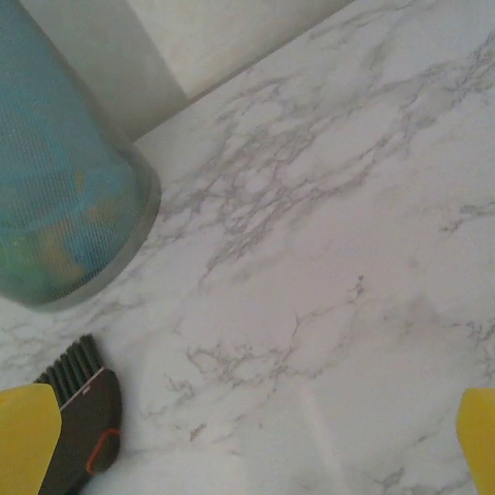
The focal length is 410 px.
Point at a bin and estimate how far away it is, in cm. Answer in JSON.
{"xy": [20, 175], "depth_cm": 29.1}
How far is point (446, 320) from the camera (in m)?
0.249
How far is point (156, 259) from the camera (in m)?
0.394
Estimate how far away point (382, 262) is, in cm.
28.9
